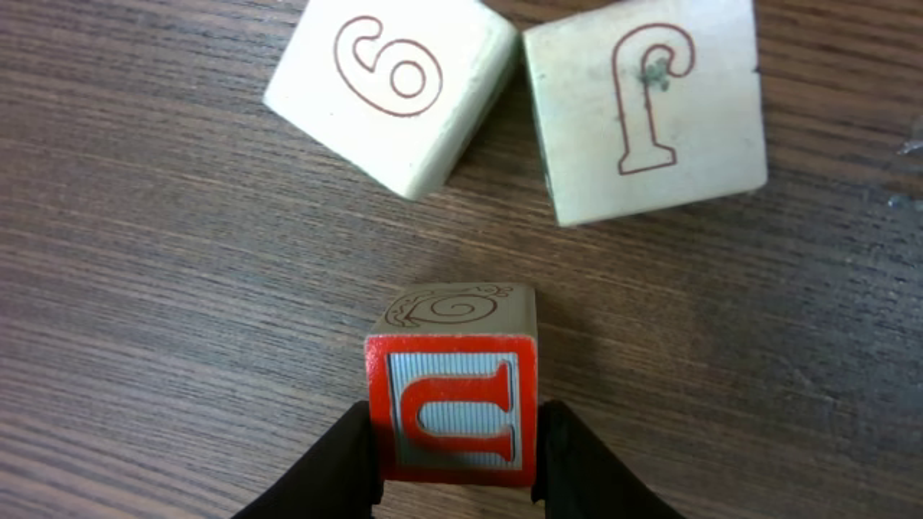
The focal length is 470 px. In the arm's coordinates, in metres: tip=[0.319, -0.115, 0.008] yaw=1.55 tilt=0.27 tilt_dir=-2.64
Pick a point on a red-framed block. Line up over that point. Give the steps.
Red-framed block: at (450, 388)
Where the gripper would land: (458, 426)
Error right in the image ~ 0.000 m
Error up in the image ~ 0.014 m
Image right, in the arm's axes = (cos(yaw), sin(yaw)) = (cos(1.55), sin(1.55)) = (0.021, 1.000)
Image up, in the arm's axes = (-sin(yaw), cos(yaw)) = (-1.000, 0.021)
Move = error right * image right + error up * image up = 0.000 * (0.021, 1.000) + 0.014 * (-1.000, 0.021) = (-0.014, 0.000) m
Goal = tip + move = (0.319, -0.115) + (-0.014, 0.000) = (0.305, -0.115) m
Distance to move = sqrt((-0.014)**2 + 0.000**2) = 0.014 m
Lined up before the move (within 0.02 m)? 0.014 < 0.02, so yes
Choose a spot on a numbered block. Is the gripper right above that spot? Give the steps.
Numbered block: at (392, 87)
Where the gripper would land: (458, 426)
Error right in the image ~ -0.008 m
Error up in the image ~ 0.064 m
Image right, in the arm's axes = (cos(yaw), sin(yaw)) = (cos(1.55), sin(1.55)) = (0.021, 1.000)
Image up, in the arm's axes = (-sin(yaw), cos(yaw)) = (-1.000, 0.021)
Move = error right * image right + error up * image up = -0.008 * (0.021, 1.000) + 0.064 * (-1.000, 0.021) = (-0.064, -0.007) m
Goal = tip + move = (0.319, -0.115) + (-0.064, -0.007) = (0.255, -0.122) m
Distance to move = sqrt((-0.064)**2 + (-0.007)**2) = 0.064 m
Lined up (within 0.02 m)? 0.064 >= 0.02, so no
